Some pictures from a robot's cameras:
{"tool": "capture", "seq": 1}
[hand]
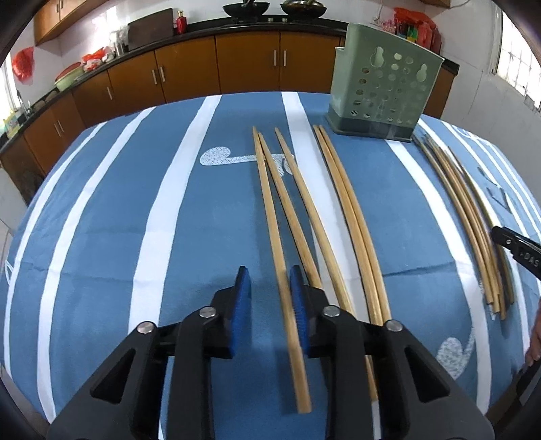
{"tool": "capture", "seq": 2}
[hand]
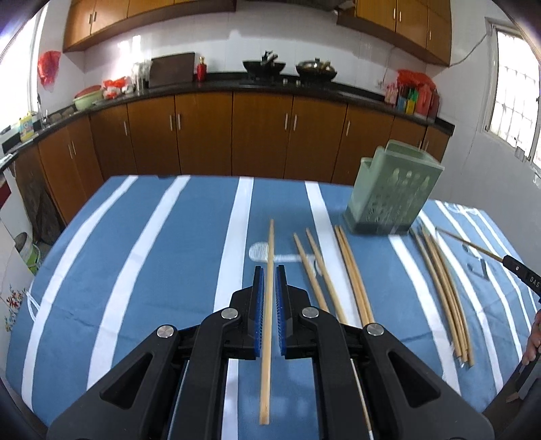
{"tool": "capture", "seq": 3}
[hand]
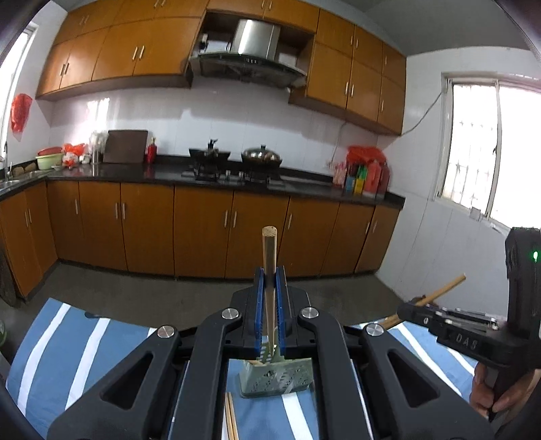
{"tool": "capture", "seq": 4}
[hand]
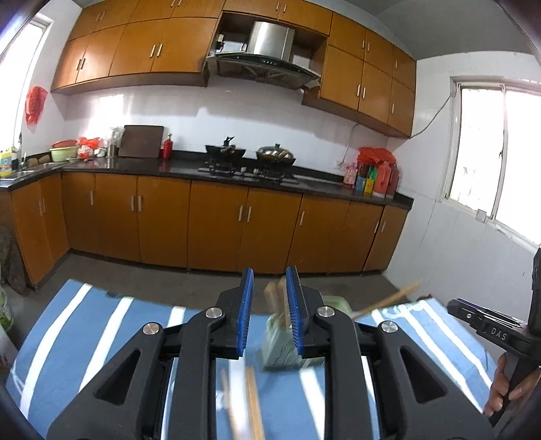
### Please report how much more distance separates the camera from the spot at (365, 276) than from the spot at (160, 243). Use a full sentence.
Relative to the camera, the spot at (365, 276) is deeper than the spot at (160, 243) by 0.562 metres.

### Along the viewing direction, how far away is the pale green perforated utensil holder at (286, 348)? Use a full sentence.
In this image, the depth of the pale green perforated utensil holder at (286, 348) is roughly 0.282 metres.

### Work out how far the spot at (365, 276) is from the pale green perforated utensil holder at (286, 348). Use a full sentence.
The 3D distance between the spot at (365, 276) and the pale green perforated utensil holder at (286, 348) comes to 1.884 metres.

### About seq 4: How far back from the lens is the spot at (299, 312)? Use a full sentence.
The spot at (299, 312) has a depth from the camera of 0.084 metres.

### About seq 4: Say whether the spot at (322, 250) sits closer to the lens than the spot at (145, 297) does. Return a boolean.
false

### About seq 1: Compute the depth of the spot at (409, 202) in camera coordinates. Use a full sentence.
The z-distance from the camera to the spot at (409, 202) is 0.166 metres.

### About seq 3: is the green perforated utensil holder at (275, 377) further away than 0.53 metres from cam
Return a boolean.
false

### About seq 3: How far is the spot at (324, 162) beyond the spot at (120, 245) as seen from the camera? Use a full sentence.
The additional distance from the camera to the spot at (324, 162), beyond the spot at (120, 245), is 0.784 metres.

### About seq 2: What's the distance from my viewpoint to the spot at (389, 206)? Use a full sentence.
The image puts the spot at (389, 206) at a depth of 0.277 metres.

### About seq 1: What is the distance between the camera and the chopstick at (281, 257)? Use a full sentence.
As far as I can tell, the chopstick at (281, 257) is 0.134 metres from the camera.

